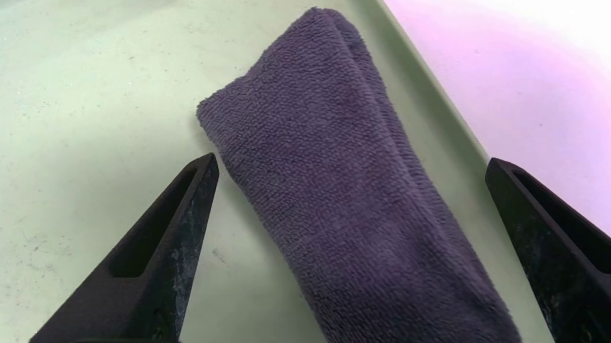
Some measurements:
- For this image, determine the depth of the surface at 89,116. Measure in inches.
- 6.2 in from the camera.
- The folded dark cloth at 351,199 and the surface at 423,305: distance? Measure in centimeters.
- I get 3.4 cm.
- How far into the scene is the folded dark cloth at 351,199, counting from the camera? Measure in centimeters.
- 9.9 cm.
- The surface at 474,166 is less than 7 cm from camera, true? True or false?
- false
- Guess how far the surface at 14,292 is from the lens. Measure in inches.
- 5.5 in, roughly.
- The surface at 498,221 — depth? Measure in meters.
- Around 0.141 m.
